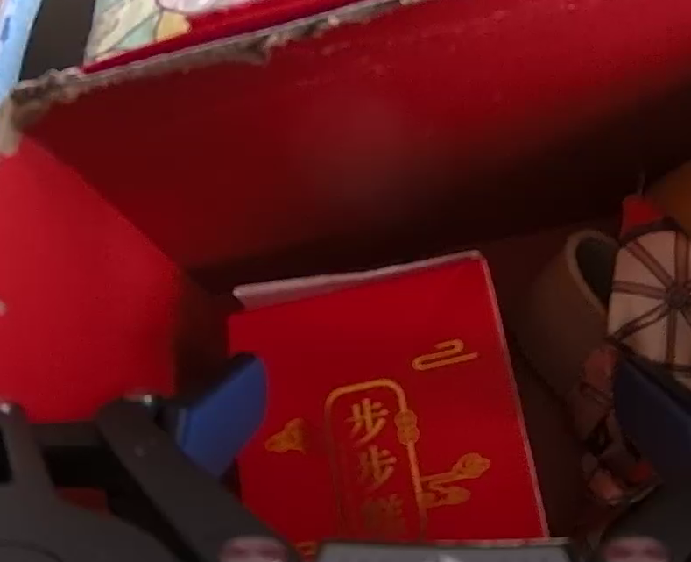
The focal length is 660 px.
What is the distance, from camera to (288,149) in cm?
16.7

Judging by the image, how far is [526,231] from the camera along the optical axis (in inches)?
8.94

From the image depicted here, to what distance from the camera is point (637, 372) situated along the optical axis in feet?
0.396

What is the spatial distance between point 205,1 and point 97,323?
0.226 meters

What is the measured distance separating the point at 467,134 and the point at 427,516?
101mm

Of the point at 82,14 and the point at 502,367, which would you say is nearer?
the point at 502,367

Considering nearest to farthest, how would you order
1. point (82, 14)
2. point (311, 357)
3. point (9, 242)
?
point (9, 242) → point (311, 357) → point (82, 14)

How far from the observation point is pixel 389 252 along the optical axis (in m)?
0.233

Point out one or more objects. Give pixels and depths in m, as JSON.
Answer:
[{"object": "patterned cloth doll", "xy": [660, 306], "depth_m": 0.156}, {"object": "red cardboard box", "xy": [516, 34], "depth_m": 0.135}, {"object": "tape roll", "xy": [573, 288], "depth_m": 0.171}]

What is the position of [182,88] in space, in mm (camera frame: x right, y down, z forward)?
(-37, -42, 139)

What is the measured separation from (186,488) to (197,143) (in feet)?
0.336

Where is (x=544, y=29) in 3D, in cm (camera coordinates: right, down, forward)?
(4.4, -5.6, 13.4)

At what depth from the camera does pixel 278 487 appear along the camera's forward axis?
0.173 metres

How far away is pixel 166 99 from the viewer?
0.466 feet

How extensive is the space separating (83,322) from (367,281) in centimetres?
8.0

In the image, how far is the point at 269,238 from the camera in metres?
0.213

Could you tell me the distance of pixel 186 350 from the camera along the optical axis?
0.710 feet

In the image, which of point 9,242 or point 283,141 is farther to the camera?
point 283,141
